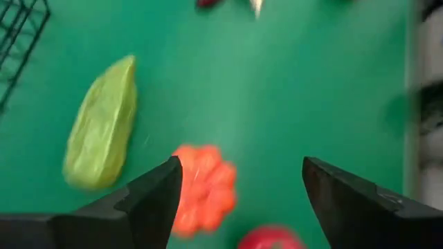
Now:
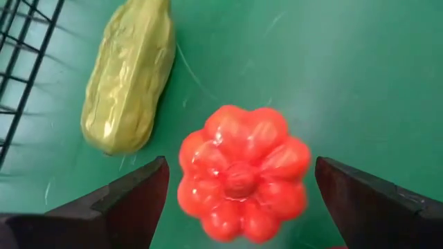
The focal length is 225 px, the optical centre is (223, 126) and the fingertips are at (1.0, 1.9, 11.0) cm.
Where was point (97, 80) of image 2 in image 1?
[82, 134]
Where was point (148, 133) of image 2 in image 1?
[121, 170]
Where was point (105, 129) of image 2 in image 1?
[91, 168]
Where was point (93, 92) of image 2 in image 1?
[78, 142]
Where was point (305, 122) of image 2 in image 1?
[234, 156]
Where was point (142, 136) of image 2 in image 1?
[118, 172]
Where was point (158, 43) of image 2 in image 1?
[129, 104]
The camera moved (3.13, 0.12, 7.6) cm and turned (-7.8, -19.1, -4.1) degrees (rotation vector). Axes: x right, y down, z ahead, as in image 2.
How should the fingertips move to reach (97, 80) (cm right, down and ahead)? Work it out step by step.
In image 1: (82, 134)
Lens distortion: small
With the camera's turn undone = (82, 134) rotated by (7.8, 19.1, 4.1) degrees = (171, 98)
Disparity in x = 171 - 97 = 74 px
Pixels from centre = 171 - 223 = -52 px
Depth = (focal length * move right - pixels from centre * move ahead) / disparity = (225 * 3.13 - (-52) * 7.6) / 74 = (704.25 - (-395.2)) / 74 = 1099.45 / 74 = 14.9 cm
Right of the camera = (x - centre x) * depth / focal length = (97 - 223) * 14.9 / 225 = -8.3 cm
Down from the camera = (y - centre y) * depth / focal length = (80 - 126) * 14.9 / 225 = -3.0 cm
From the fingertips = (right, down, depth) - fingertips = (-8.3, -3.0, 14.9) - (1.0, 1.9, 11.0) = (-9.3, -4.9, 3.9) cm
If I closed now, would that point be between the fingertips? no
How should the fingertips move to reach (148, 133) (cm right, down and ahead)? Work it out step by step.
In image 1: (121, 170)
Lens distortion: small
With the camera's turn undone = (121, 170) rotated by (7.8, 19.1, 4.1) degrees = (202, 132)
Disparity in x = 202 - 148 = 54 px
Pixels from centre = 202 - 223 = -21 px
Depth = (focal length * move right - pixels from centre * move ahead) / disparity = (225 * 3.13 - (-21) * 7.6) / 54 = (704.25 - (-159.6)) / 54 = 863.85 / 54 = 16.0 cm
Right of the camera = (x - centre x) * depth / focal length = (148 - 223) * 16.0 / 225 = -5.3 cm
Down from the camera = (y - centre y) * depth / focal length = (133 - 126) * 16.0 / 225 = 0.5 cm
From the fingertips = (right, down, depth) - fingertips = (-5.3, 0.5, 16.0) - (1.0, 1.9, 11.0) = (-6.3, -1.4, 5.0) cm
If I closed now, would that point be between the fingertips? no
